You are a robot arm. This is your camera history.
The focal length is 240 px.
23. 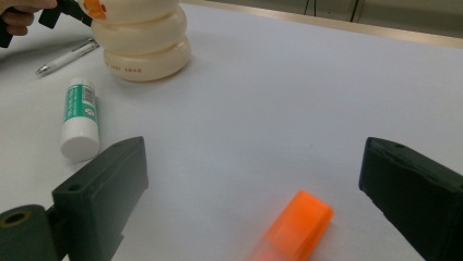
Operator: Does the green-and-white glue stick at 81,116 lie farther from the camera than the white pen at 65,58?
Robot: Nope.
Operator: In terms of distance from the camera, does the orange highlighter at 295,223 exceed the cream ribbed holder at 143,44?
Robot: Nope.
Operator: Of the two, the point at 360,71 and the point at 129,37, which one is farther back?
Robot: The point at 360,71.
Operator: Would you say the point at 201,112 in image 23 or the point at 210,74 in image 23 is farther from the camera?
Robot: The point at 210,74 in image 23.
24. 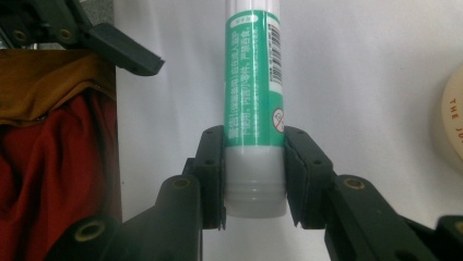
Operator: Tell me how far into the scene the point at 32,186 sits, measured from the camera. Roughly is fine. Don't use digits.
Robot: Ten inches.
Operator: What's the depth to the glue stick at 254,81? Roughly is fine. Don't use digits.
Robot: Three inches.
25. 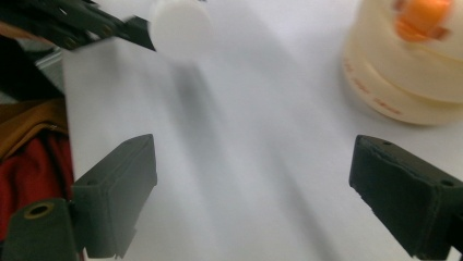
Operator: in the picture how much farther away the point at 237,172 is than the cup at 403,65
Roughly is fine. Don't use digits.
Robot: Two inches.
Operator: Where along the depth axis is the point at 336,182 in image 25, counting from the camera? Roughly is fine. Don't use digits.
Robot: Six inches.
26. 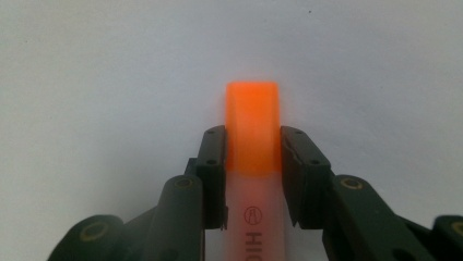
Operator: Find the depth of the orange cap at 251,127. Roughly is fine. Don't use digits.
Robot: Three inches.
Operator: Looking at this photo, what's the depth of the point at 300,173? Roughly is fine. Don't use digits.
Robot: Three inches.
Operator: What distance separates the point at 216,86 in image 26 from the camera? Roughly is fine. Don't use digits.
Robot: Five inches.
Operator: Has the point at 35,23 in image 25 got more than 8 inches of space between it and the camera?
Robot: Nope.
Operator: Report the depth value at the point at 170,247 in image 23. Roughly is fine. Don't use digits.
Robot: Five inches.
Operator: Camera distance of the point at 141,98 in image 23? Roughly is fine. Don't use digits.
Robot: Ten inches.
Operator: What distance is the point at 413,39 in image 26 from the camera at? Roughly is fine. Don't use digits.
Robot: Five inches.
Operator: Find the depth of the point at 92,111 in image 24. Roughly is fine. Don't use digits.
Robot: Twelve inches.
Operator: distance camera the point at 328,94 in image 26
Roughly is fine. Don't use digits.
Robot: Five inches.
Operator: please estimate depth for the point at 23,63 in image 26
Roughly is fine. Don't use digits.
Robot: Five inches.
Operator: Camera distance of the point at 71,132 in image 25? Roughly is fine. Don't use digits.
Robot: Eight inches.
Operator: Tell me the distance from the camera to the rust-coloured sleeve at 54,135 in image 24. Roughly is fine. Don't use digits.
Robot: Eleven inches.
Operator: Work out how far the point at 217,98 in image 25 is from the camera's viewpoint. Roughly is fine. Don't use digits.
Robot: Eight inches.
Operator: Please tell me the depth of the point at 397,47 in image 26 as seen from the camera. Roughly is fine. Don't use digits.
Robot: Five inches.
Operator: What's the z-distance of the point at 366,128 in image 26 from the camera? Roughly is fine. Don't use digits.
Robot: Four inches.
